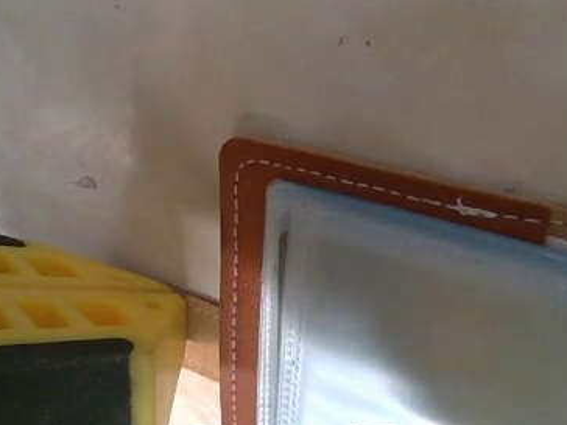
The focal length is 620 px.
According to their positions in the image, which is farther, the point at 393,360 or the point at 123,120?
the point at 123,120

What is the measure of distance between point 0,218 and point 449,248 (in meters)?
0.126

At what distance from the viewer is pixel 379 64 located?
3.84 inches

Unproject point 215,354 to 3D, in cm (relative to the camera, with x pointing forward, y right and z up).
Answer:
(14.0, -1.6, -3.3)

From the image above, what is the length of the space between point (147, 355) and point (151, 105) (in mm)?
50

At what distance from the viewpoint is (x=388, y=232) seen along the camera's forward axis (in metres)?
0.095

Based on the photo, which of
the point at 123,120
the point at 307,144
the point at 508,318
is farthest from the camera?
the point at 123,120

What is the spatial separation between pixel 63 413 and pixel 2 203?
0.086 metres

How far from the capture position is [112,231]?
0.474 feet

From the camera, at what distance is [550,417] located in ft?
0.296

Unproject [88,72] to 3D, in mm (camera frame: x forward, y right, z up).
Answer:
(130, -41, 29)

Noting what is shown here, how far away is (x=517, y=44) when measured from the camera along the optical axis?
0.086 meters

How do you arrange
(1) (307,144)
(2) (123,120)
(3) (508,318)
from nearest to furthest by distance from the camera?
1. (3) (508,318)
2. (1) (307,144)
3. (2) (123,120)

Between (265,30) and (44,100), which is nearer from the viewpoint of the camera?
(265,30)

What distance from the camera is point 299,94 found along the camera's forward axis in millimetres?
107

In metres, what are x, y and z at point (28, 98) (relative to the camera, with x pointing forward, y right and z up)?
(0.142, -0.059, 0.026)

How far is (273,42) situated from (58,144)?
0.064 metres

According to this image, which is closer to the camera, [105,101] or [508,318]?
[508,318]

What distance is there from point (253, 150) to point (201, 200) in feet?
0.069

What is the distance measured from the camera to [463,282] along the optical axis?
0.298 feet

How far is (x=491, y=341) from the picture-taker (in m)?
0.091

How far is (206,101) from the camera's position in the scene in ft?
0.384

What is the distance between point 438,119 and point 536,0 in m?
0.022
